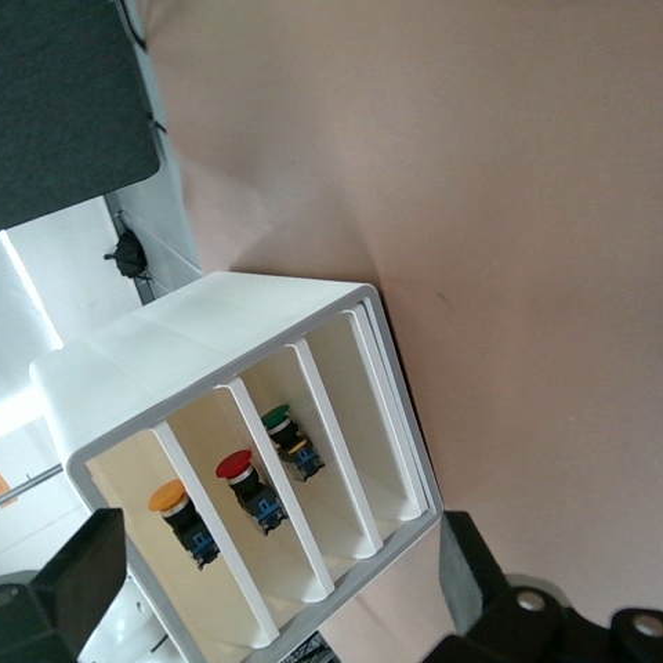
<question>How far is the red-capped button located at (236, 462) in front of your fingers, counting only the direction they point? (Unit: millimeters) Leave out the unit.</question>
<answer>331</answer>
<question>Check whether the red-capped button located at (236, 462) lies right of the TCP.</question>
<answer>no</answer>
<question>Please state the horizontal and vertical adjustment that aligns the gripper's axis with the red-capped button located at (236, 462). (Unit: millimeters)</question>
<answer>left 65; down 84</answer>
